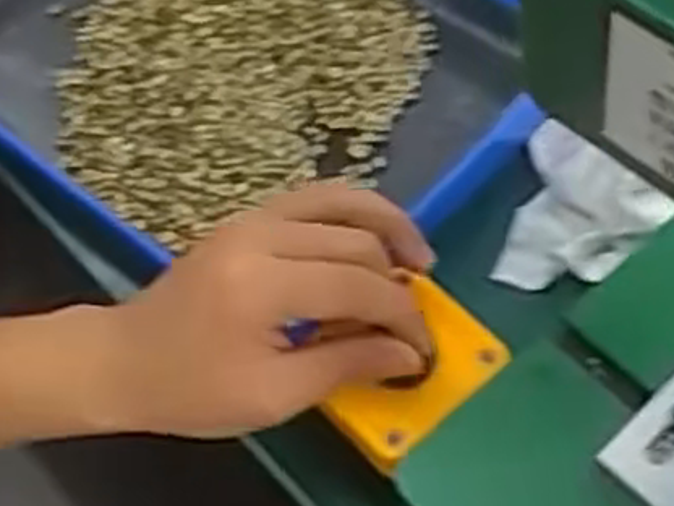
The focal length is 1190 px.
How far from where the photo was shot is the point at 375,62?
0.628 m

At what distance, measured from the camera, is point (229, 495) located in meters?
0.926

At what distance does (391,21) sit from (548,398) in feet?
0.878

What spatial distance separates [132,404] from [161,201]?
15.0cm

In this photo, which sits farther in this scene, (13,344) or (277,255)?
(13,344)

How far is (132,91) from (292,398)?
0.244 meters

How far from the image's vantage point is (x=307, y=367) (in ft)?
1.485

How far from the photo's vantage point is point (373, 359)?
1.476 feet

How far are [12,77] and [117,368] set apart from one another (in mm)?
266

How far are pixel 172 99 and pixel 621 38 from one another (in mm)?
454

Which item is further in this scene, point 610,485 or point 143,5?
point 143,5

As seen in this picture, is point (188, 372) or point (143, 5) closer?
point (188, 372)

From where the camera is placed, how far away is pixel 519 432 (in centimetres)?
45.1

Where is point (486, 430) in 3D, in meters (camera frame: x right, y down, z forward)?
(0.057, 0.068, 0.457)

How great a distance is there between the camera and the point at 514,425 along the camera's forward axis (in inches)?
17.89

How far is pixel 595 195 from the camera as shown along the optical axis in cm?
58.1

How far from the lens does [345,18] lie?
645 mm

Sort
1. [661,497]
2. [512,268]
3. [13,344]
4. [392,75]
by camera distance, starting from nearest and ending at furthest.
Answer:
[661,497] → [13,344] → [512,268] → [392,75]

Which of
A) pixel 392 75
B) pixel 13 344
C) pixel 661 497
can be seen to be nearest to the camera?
pixel 661 497

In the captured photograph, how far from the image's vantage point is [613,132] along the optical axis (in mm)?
217

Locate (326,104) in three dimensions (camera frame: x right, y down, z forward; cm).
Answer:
(-0.6, -7.8, 62.2)

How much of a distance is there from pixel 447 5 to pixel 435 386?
10.00 inches

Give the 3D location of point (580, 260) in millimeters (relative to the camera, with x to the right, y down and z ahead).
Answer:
(114, 4, 550)
